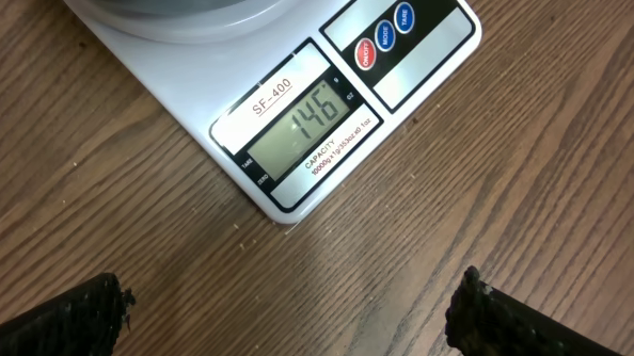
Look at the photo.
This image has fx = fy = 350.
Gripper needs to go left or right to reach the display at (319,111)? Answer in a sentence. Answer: In the photo, the display at (319,111) is found to the right of the gripper.
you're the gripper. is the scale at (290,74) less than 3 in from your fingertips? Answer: no
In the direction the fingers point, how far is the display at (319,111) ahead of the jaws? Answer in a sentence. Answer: The forward offset of the display at (319,111) from the gripper's fingertips along the approach axis is 93 mm.
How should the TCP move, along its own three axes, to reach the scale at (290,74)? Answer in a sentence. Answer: In the end effector's own frame, reaching the scale at (290,74) takes a move of 1 mm to the left, 41 mm up and 99 mm forward.
